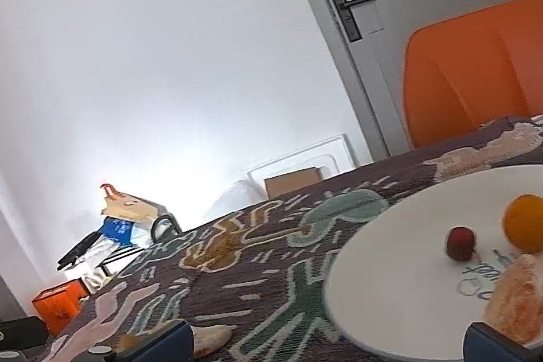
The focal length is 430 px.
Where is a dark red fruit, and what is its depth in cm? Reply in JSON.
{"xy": [460, 242], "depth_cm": 28.8}
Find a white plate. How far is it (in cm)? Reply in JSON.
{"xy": [387, 295], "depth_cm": 27.8}
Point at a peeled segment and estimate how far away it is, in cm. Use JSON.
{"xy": [519, 302], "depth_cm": 20.8}
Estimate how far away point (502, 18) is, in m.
0.739
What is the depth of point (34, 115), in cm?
190.0
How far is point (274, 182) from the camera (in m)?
1.872
